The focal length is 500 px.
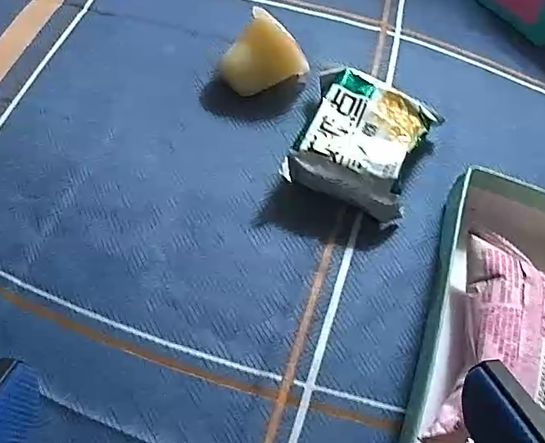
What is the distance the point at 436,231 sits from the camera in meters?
0.24

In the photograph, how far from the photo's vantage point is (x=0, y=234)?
0.719 ft

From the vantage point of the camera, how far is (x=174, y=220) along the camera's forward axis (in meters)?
0.23

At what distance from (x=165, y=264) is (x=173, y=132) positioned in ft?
0.24

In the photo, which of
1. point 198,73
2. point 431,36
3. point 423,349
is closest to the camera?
point 423,349

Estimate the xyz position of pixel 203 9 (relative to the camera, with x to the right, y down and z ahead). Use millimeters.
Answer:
(-43, -136, 301)

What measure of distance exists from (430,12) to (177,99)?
19.1 centimetres

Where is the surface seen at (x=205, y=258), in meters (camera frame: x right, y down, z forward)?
(-0.030, 0.017, 0.225)

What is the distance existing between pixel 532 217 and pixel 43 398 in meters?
0.25

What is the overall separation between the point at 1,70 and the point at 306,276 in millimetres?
219

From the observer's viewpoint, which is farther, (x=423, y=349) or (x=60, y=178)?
(x=60, y=178)

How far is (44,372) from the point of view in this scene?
193 mm

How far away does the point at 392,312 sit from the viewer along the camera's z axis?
0.22 metres

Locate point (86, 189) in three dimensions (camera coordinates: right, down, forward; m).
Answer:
(-0.091, -0.016, 0.235)

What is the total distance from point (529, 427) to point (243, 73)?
0.22 metres

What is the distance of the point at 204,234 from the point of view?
0.23 metres

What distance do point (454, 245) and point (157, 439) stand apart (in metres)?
0.15

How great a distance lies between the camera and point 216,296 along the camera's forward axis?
218mm

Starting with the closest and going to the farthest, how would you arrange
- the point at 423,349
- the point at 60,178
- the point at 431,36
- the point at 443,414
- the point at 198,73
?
the point at 443,414 < the point at 423,349 < the point at 60,178 < the point at 198,73 < the point at 431,36

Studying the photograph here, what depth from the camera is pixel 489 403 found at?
9.6 centimetres

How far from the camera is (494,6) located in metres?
0.33

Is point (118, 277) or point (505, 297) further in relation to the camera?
point (118, 277)

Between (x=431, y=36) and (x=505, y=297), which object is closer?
(x=505, y=297)
